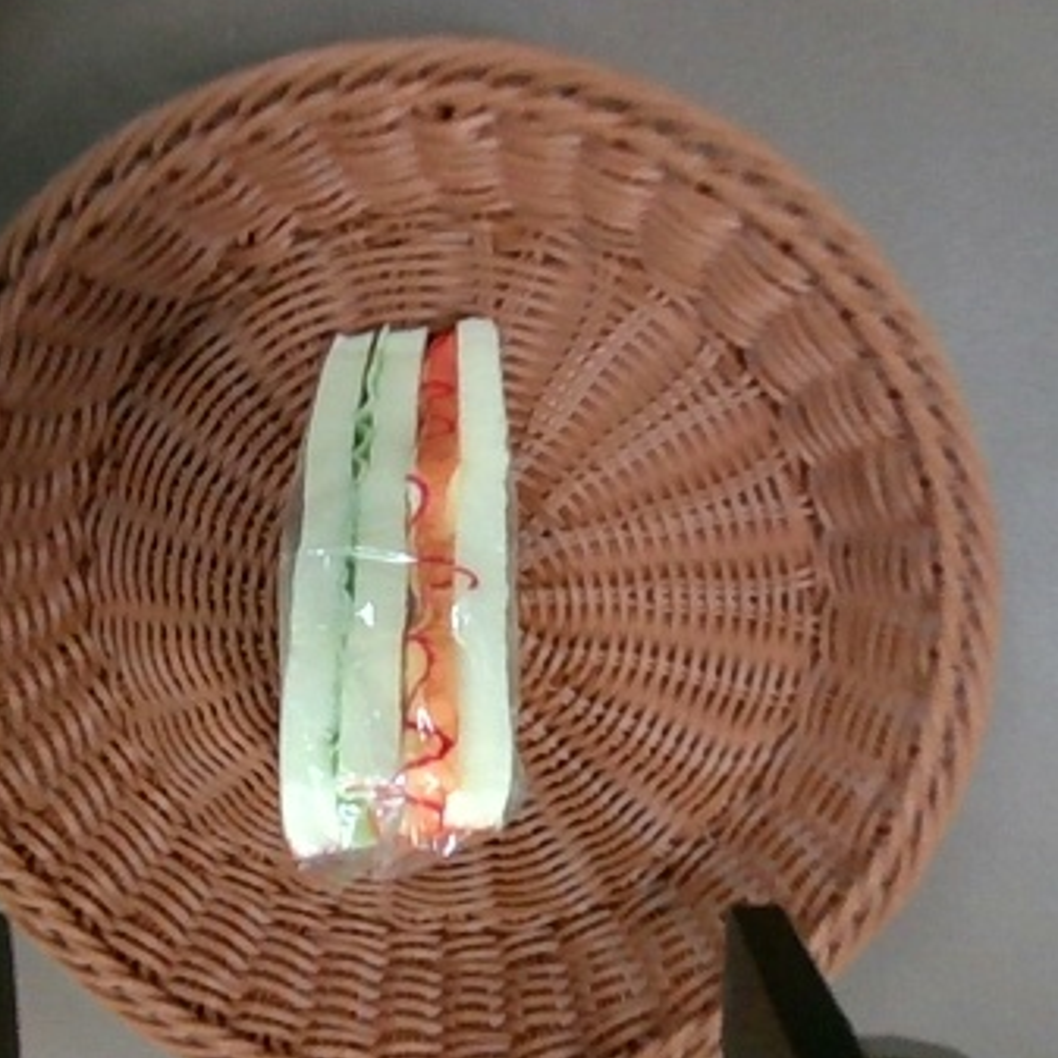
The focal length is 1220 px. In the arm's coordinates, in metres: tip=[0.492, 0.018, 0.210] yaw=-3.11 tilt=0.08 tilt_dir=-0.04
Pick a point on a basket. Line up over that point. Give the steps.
Basket: pixel (758, 585)
Spot straight below the gripper: (514, 666)
Error right in the image ~ 0.065 m
Error up in the image ~ 0.003 m
Image right, in the arm's axes = (cos(yaw), sin(yaw)) = (cos(-3.11), sin(-3.11)) = (-1.000, -0.032)
Image up, in the arm's axes = (-sin(yaw), cos(yaw)) = (0.032, -1.000)
Move = error right * image right + error up * image up = 0.065 * (-1.000, -0.032) + 0.003 * (0.032, -1.000) = (-0.065, -0.005) m
New position = tip + move = (0.492, 0.018) + (-0.065, -0.005) = (0.427, 0.013) m
Length of the move = sqrt((-0.065)**2 + (-0.005)**2) = 0.065 m
Lined up before the move (within 0.02 m)? 0.065 >= 0.02, so no
